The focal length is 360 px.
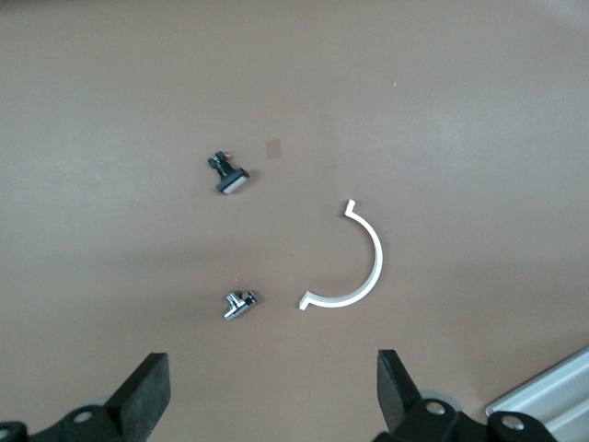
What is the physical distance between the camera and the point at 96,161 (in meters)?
0.585

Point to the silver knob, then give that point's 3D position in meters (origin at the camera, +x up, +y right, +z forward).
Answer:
[239, 303], at (-0.128, -0.094, 0.581)

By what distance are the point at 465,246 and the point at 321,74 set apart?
35.9 centimetres

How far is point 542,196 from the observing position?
565 millimetres

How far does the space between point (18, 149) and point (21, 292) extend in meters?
0.243

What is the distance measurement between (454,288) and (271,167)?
360 mm

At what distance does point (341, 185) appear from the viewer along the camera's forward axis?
0.575 m

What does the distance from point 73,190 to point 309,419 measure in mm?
561

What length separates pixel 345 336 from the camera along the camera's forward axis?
1.967ft

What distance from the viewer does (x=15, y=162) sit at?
590 millimetres

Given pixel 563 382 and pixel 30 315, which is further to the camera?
pixel 30 315

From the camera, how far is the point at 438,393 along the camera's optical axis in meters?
0.603

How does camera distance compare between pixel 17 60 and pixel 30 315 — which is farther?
pixel 30 315

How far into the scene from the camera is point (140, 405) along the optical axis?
123 millimetres

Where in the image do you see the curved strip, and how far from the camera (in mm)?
[378,261], 572 mm

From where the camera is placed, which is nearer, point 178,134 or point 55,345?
point 178,134

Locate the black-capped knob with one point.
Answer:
[230,176]

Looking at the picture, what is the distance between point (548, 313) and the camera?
1.913 ft

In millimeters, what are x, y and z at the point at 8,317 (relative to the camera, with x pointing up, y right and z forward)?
(-161, -503, 617)

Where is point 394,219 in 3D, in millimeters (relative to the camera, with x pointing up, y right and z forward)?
(9, 157, 577)
